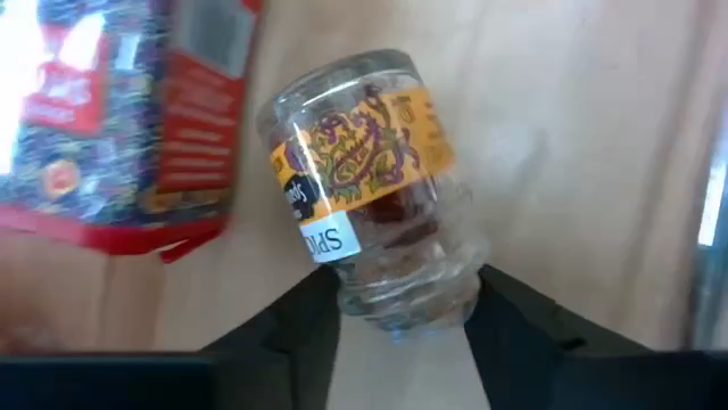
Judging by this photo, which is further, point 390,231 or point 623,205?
point 623,205

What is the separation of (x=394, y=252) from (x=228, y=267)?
0.065 meters

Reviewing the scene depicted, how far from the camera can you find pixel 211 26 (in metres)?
0.085

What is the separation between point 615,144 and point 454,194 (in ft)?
0.174

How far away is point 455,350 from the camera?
4.45 inches

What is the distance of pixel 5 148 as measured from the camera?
7.6cm

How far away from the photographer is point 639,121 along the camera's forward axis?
10.0 cm

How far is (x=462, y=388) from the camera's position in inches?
4.49

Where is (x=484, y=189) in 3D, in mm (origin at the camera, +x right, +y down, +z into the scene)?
(34, -5, 107)

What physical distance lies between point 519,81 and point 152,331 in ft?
0.468

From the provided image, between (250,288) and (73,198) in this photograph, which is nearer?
(73,198)

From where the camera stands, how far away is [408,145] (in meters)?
0.080

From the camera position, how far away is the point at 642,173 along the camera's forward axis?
0.101 meters

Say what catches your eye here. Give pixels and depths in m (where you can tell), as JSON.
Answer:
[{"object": "red tin", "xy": [125, 125], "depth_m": 0.072}, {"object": "small glass spice jar", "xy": [364, 195]}]

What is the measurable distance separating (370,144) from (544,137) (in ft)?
0.184

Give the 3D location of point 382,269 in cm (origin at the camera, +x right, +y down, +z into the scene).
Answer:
(0.3, 1.4, 8.2)

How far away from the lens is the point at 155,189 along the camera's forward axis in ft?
0.260
